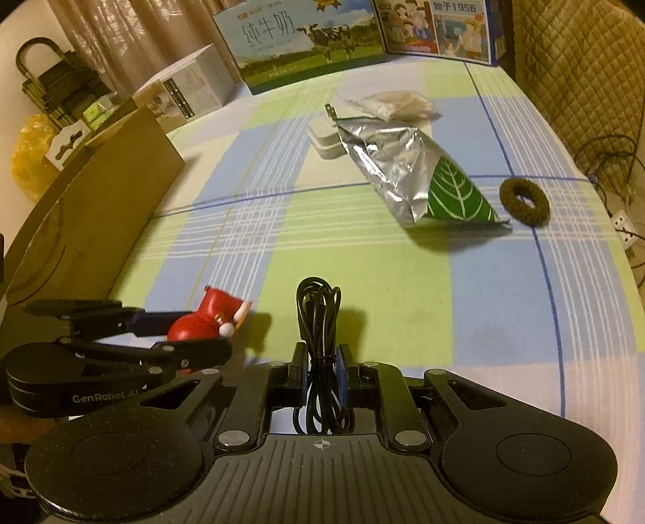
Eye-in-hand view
### What depth would a depth sensor at the camera report for the milk carton box at (302, 40)?
1) 4.1 centimetres
2) 19.1 centimetres
3) 8.9 centimetres
4) 41.3 centimetres
4

### Tell me the distance from the viewpoint to the point at (398, 105).
1) 28.3 centimetres
2) 246.7 centimetres
3) 119.8 centimetres
4) 58.2 centimetres
1

### Please report the distance between the lens and the brown cardboard box at (93, 225).
1) 28.6 centimetres
2) 61.7 centimetres
1

### Is it the green leaf at (458, 193) or the point at (291, 495) that's closer to the camera?
1) the point at (291, 495)
2) the green leaf at (458, 193)
1

